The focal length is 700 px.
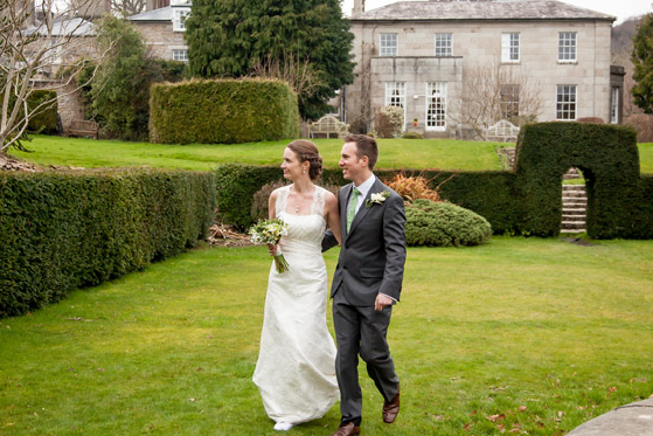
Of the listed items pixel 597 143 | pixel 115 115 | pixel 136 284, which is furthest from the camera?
pixel 115 115

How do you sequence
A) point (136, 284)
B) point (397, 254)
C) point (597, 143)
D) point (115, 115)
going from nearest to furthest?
point (397, 254), point (136, 284), point (597, 143), point (115, 115)

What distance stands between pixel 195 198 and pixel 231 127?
51.6ft

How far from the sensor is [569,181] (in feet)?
90.5

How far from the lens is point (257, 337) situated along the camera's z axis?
26.9ft

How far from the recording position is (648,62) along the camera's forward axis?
39719mm

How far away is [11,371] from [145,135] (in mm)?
31520

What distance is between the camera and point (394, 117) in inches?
1522

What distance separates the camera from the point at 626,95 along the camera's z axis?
5443cm

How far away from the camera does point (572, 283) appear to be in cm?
1254

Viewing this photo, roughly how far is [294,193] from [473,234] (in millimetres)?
13980

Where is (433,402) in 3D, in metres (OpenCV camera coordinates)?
(0.89, 1.52, 5.78)

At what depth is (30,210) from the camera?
353 inches

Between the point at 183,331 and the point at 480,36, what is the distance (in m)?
38.2

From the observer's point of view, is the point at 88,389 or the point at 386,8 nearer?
the point at 88,389

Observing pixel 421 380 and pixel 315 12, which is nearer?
pixel 421 380

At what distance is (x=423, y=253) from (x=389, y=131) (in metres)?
22.1

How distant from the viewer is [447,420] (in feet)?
17.4

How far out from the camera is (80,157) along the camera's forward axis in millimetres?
24905

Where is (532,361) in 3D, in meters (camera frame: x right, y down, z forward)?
(2.08, 1.45, 7.08)

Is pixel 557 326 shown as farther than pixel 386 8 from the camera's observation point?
No

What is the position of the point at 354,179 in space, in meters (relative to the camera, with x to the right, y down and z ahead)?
(0.20, -0.27, 4.94)

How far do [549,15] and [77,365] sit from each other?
135ft
